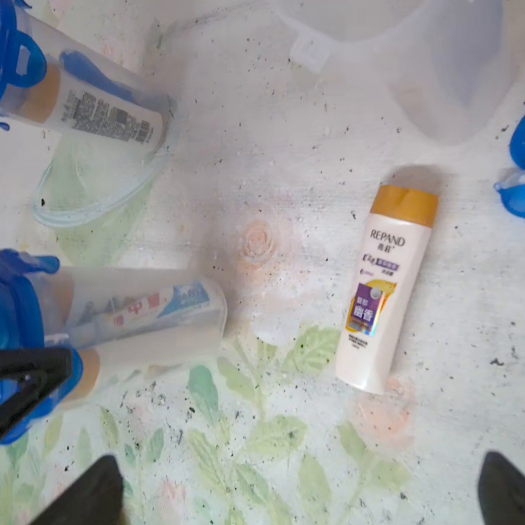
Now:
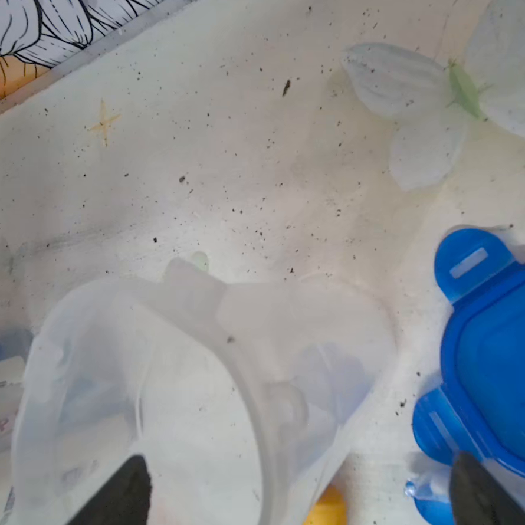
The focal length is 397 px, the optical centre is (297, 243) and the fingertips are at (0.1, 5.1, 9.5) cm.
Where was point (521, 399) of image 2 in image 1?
out of view
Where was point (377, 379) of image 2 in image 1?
[485, 109]
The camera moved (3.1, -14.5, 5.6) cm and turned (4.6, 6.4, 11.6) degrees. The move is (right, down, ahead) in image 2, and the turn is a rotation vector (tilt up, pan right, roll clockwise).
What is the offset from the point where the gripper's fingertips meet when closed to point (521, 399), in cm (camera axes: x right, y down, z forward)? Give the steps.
Same point in image 1: out of view, so can't triangulate
Estimated depth: about 17.8 cm
Right of the camera: about 10.1 cm
Down from the camera: about 6.5 cm
From the fingertips = (right, down, depth) - fingertips = (10.1, 6.5, 17.8) - (0.1, 5.1, 9.5) = (10.0, 1.4, 8.3) cm
Between the fingers? no
